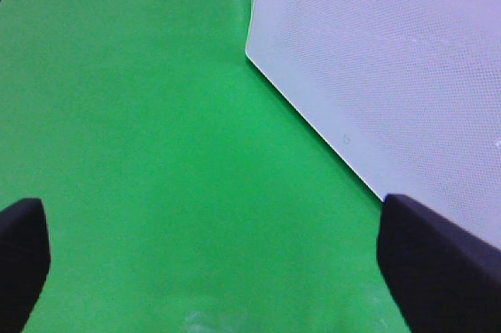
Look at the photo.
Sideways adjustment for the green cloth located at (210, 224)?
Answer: Left: 1 millimetre.
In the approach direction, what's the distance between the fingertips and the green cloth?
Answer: 243 millimetres.
